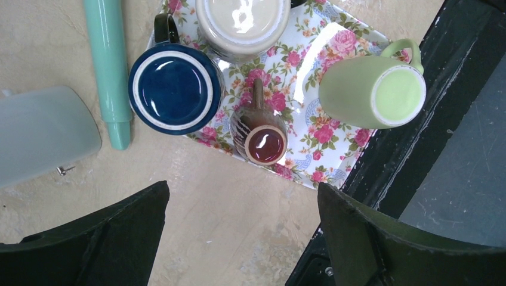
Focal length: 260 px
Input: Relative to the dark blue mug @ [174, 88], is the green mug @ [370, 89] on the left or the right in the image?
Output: right
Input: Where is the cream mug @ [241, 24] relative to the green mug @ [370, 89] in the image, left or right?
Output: left
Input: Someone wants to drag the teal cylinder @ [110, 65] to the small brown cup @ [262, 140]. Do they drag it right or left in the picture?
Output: right
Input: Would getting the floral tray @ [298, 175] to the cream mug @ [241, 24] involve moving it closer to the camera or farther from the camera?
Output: closer
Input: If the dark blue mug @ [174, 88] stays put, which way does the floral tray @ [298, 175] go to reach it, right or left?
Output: left
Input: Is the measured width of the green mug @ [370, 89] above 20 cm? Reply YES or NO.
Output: NO
